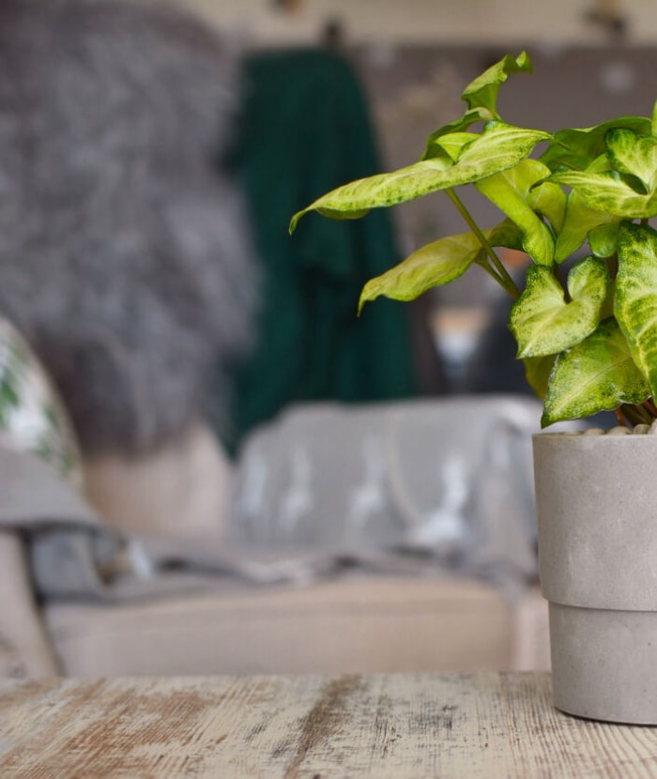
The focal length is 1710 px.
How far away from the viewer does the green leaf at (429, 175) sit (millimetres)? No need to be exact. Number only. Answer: 745
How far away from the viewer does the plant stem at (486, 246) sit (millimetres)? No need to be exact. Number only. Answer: 794
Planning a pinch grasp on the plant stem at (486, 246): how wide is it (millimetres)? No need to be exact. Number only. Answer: 3
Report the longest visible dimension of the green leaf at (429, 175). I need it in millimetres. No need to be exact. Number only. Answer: 119
